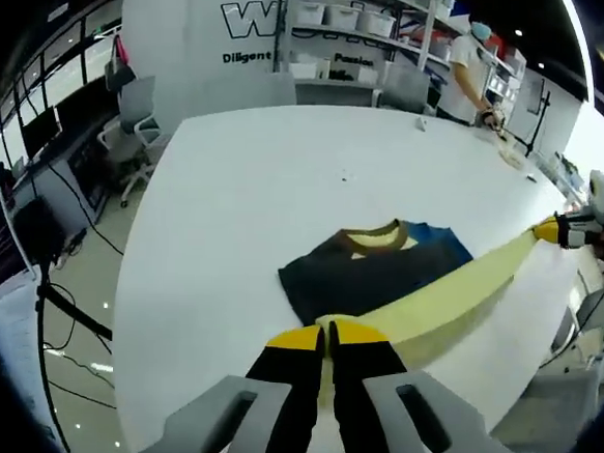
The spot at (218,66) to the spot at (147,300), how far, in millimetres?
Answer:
about 2484 millimetres
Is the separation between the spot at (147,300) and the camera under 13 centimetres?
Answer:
no
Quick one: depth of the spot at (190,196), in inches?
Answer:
about 17 inches
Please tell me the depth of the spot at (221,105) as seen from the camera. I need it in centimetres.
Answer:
about 86 centimetres
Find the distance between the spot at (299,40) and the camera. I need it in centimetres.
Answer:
about 181 centimetres
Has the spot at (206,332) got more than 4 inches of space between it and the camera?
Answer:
yes
